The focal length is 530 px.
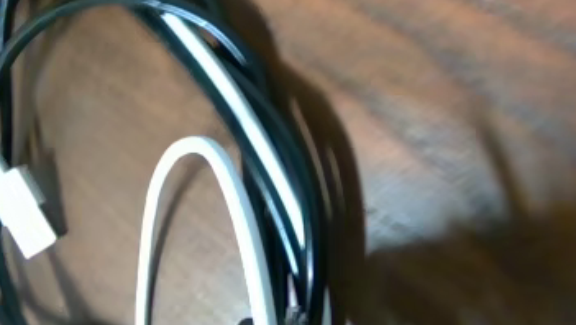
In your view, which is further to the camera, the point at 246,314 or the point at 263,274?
the point at 246,314

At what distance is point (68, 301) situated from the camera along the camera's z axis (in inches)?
6.40

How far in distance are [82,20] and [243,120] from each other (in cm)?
7.7

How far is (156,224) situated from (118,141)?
26 mm

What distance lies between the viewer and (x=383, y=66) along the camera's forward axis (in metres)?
0.10

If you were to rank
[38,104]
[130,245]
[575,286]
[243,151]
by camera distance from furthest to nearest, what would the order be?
[38,104] → [130,245] → [243,151] → [575,286]

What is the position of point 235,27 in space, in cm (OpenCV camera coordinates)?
(-1.2, -3.1, 12.3)

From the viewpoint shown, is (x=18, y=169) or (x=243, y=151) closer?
(x=243, y=151)

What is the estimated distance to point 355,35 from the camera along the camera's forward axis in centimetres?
10.7

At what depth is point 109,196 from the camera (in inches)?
5.90

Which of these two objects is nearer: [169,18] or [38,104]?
[169,18]

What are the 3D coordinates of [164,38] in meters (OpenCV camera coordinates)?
(-0.028, -0.028, 0.122)

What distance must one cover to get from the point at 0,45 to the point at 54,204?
0.166 feet

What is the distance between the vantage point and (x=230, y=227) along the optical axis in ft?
0.41

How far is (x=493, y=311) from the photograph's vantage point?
0.09 m

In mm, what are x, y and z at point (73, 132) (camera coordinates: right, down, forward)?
(-65, -9, 158)

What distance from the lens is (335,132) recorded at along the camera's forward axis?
0.11 m

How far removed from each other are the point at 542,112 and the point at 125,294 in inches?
4.51

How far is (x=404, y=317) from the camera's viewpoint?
10.3cm

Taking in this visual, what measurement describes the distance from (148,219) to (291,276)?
0.169 ft

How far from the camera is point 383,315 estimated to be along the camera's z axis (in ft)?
0.34

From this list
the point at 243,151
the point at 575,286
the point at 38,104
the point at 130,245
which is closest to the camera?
the point at 575,286

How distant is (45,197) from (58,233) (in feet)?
0.04
